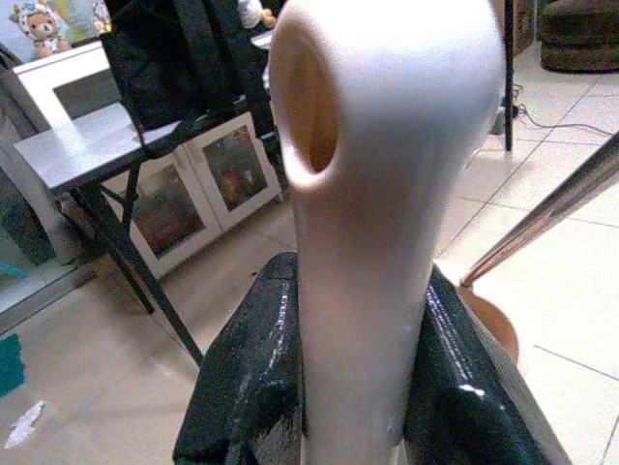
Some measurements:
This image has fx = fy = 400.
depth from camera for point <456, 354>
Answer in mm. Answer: 59
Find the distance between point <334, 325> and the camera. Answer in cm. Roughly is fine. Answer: 6
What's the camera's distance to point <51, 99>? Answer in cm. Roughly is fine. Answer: 114
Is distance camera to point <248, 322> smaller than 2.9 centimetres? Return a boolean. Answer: false
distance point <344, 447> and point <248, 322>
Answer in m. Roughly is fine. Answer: 0.03
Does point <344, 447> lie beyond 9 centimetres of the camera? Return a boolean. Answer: false
